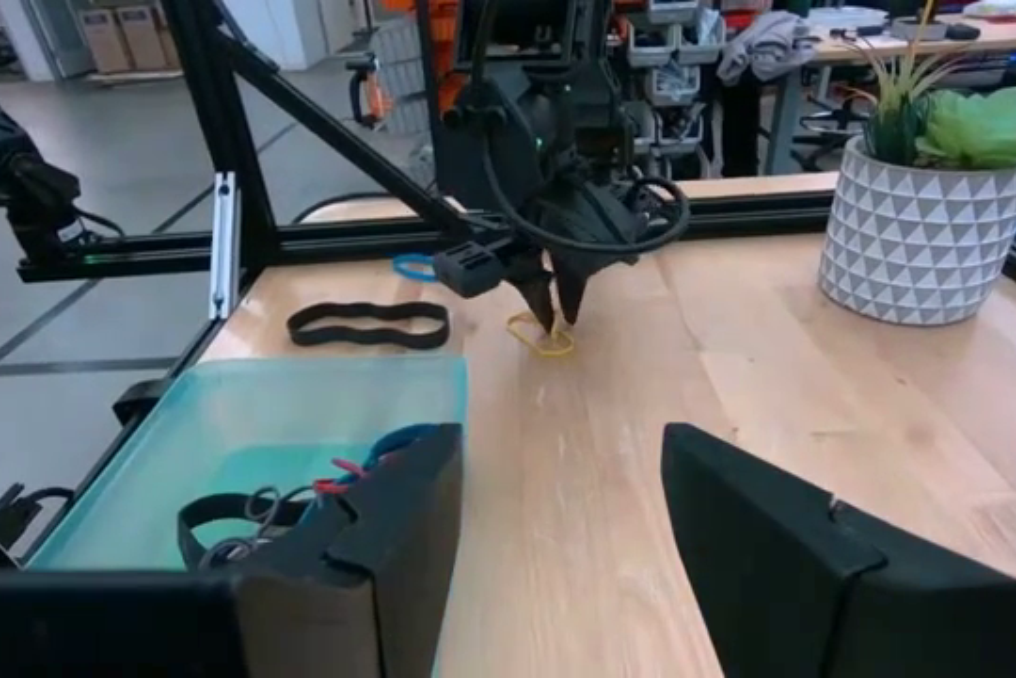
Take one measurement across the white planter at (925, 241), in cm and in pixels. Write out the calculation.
True span ≈ 11.9 cm
Edge pixels: (912, 323), (937, 172)
Span in pixels = sqrt((937 - 912)^2 + (323 - 172)^2) = 153 px
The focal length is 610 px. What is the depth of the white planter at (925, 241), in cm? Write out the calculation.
Distance = focal length * true span / span in pixels = 610 * 11.9 / 153 = 47.4 cm
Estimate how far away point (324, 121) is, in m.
0.594
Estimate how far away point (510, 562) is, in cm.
33.0
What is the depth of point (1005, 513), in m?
0.332
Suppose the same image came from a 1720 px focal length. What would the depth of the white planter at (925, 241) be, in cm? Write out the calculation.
Distance = focal length * true span / span in pixels = 1720 * 11.9 / 153 = 133.8 cm
